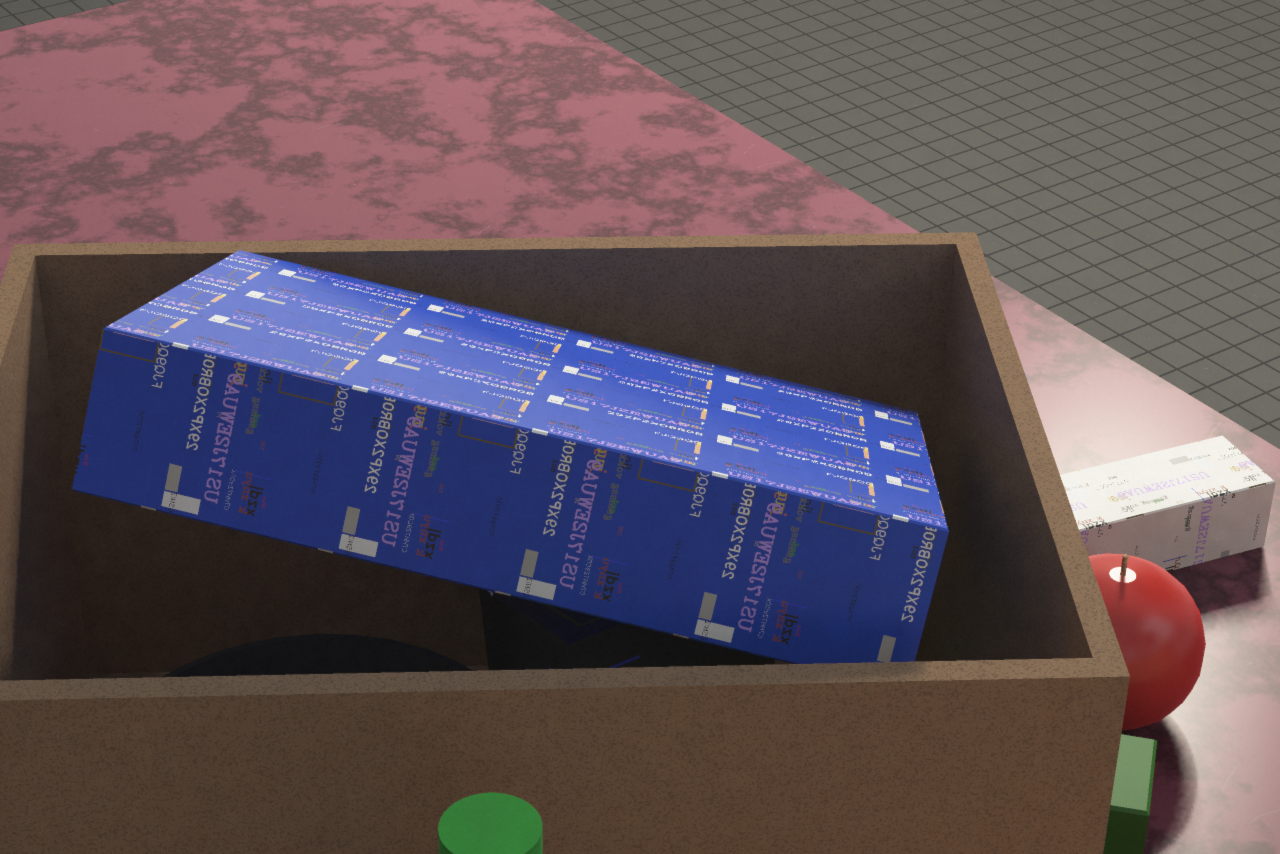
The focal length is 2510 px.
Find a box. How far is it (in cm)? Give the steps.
Position in the image: (521, 460)
Edge pixels: (97, 356), (941, 558)
Size in pixels = √((941 - 97)² + (558 - 356)²) = 868 px
Real size ≈ 28.7 cm
Distance from the camera = focal length × real size / size in pixels = 2510 × 28.7 / 868 = 83.0 cm
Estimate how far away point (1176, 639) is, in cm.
108.6
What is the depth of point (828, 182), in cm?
157.5
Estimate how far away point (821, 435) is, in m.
0.933
